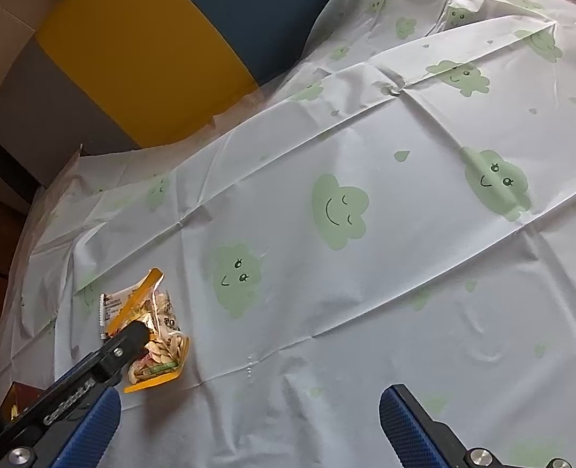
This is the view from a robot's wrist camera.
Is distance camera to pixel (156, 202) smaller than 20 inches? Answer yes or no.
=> Yes
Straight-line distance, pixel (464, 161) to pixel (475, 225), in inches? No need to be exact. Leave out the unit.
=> 2
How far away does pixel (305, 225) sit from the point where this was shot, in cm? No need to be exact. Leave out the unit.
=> 26
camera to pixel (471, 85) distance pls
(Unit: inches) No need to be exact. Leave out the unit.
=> 10
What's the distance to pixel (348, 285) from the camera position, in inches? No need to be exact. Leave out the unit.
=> 8
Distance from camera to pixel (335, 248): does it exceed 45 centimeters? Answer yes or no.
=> No
